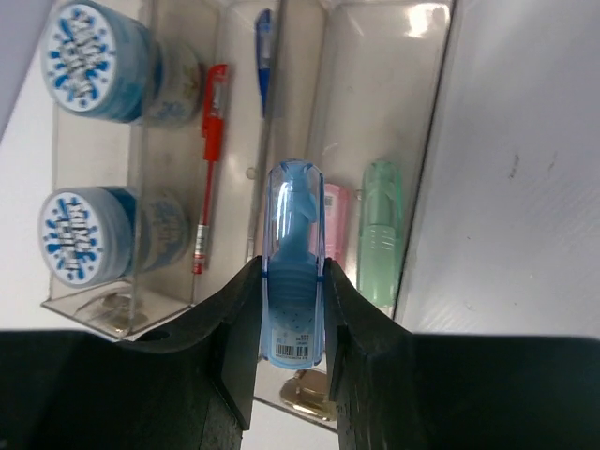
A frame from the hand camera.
Check whether the distance from the camera to the surface at (x=117, y=281) is below 20 inches.
A. No
B. Yes
B.
Is the camera closer to the surface at (x=79, y=291) than to the surface at (x=377, y=315)?
A. Yes
B. No
B.
Of the surface at (x=233, y=340) and the surface at (x=108, y=21), which lies nearer to the camera?
A. the surface at (x=233, y=340)
B. the surface at (x=108, y=21)
A.
Could you estimate how far the surface at (x=159, y=31) is from the camera?
A. 19 inches
B. 9 inches
B.
What's the distance from my viewpoint to the surface at (x=275, y=263)?
A. 19 inches
B. 5 inches
C. 10 inches
B.
